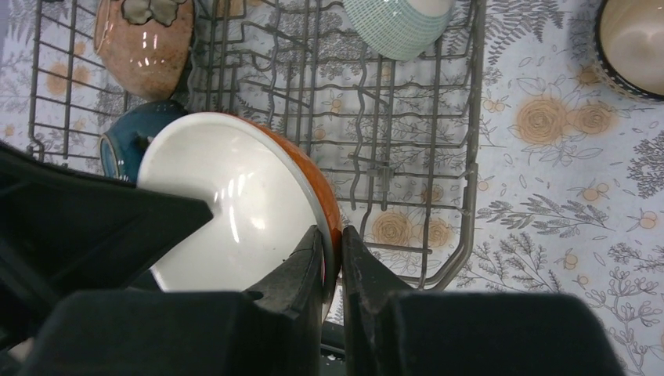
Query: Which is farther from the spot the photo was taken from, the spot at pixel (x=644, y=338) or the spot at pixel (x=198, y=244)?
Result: That would be the spot at pixel (x=644, y=338).
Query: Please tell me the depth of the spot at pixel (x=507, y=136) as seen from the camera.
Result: Estimated at 31.6 cm.
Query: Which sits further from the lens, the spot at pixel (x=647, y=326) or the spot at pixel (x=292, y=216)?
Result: The more distant is the spot at pixel (x=647, y=326).
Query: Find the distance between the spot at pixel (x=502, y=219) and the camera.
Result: The camera is 31.7 cm from the spot at pixel (x=502, y=219).
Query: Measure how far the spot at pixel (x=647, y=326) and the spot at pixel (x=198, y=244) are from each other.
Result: Approximately 36.5 cm.
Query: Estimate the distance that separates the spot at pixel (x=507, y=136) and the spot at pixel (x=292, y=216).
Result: roughly 23.5 cm
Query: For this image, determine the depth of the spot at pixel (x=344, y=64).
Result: 35.8 cm from the camera.
